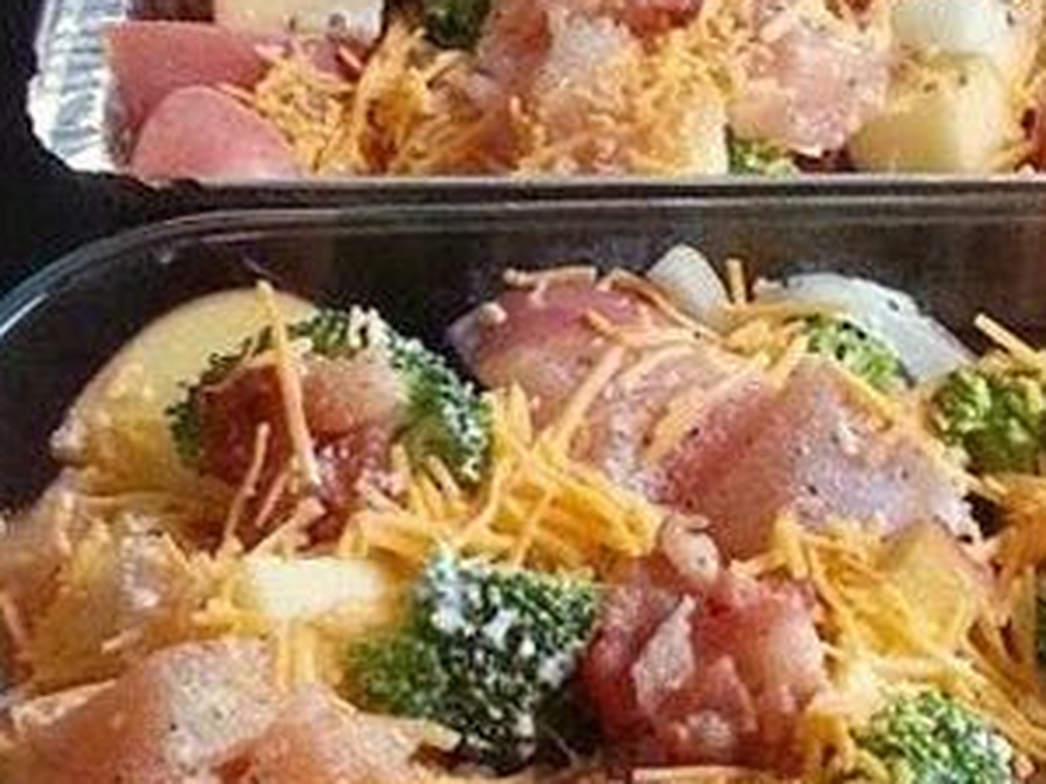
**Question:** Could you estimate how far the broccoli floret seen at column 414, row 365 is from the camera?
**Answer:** About 56.3 centimeters.

